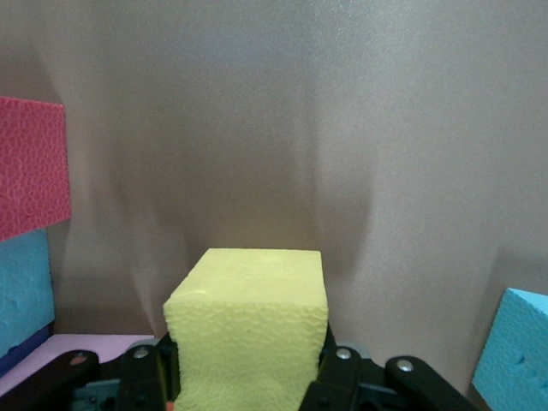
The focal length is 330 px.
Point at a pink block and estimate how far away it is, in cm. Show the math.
Pixel: (35, 196)
Endpoints: (35, 102), (35, 229)
Apparent size = 229 − 102 = 127 px
Actual size ≈ 5.8 cm
Depth = focal length × actual size / apparent size = 330 × 5.8 / 127 = 15.1 cm
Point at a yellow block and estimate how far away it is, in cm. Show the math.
Pixel: (246, 316)
Endpoints: (169, 330), (325, 330)
Apparent size = 325 − 169 = 156 px
Actual size ≈ 5.7 cm
Depth = focal length × actual size / apparent size = 330 × 5.7 / 156 = 12.1 cm
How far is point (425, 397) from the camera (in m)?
0.093
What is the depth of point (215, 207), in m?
0.173
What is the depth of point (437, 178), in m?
0.163
